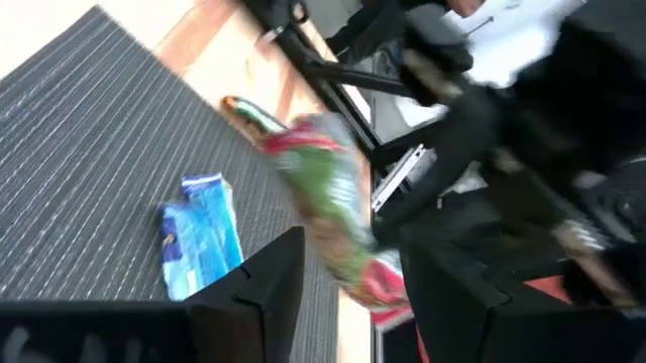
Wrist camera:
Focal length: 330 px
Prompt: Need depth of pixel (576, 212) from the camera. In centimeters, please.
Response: 14.3 cm

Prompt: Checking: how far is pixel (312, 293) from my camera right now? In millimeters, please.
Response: 361 mm

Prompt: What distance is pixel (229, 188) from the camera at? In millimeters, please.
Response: 282 mm

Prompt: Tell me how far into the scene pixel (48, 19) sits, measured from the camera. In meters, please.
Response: 0.226 m

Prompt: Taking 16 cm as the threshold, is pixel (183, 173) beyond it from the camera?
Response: yes

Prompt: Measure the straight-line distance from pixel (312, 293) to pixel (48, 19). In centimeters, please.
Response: 32.5 cm

